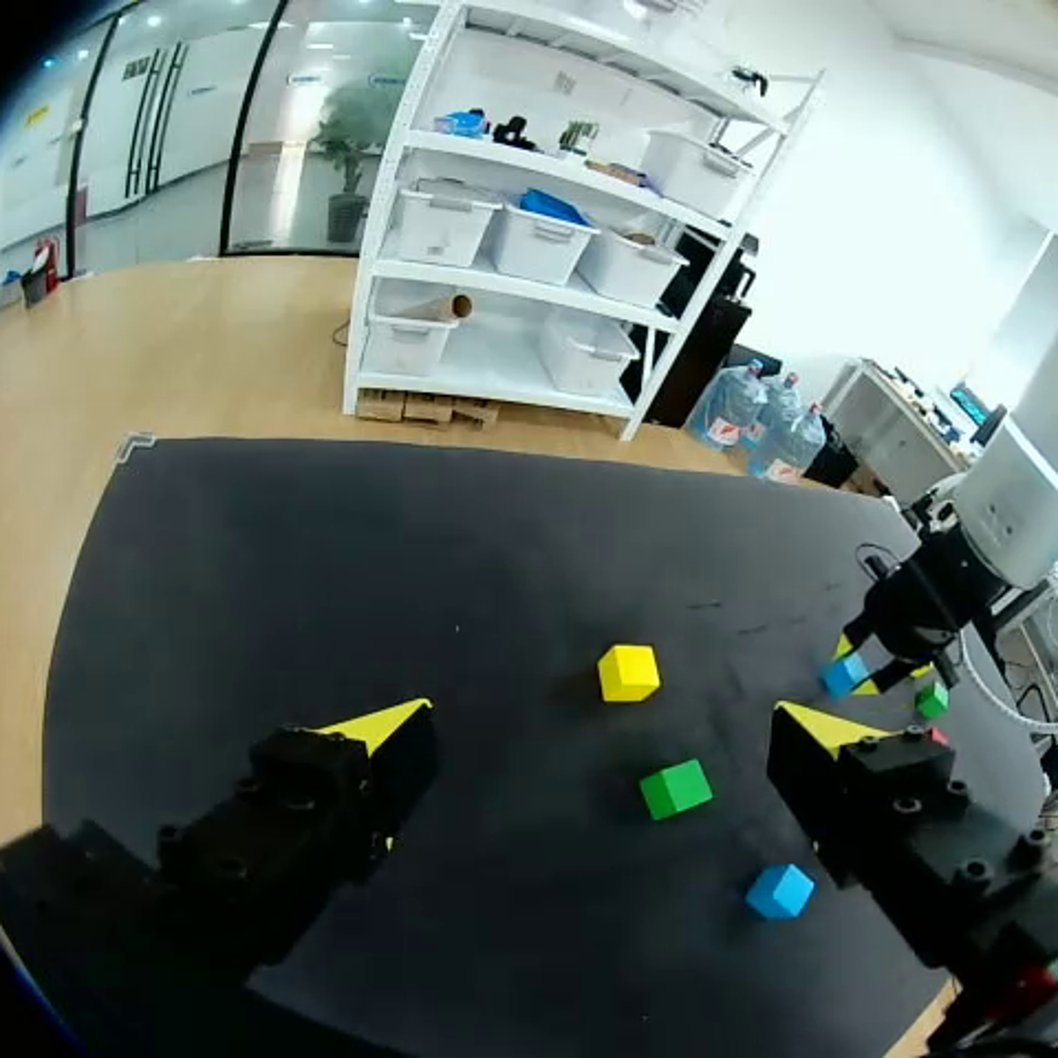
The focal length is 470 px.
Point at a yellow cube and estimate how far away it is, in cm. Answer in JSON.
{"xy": [631, 666], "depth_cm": 30.1}
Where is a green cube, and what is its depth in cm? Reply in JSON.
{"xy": [679, 787], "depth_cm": 25.4}
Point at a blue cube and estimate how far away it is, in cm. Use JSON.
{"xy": [779, 893], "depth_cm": 22.1}
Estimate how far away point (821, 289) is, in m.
2.078
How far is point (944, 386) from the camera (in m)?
2.677
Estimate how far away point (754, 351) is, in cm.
229.1
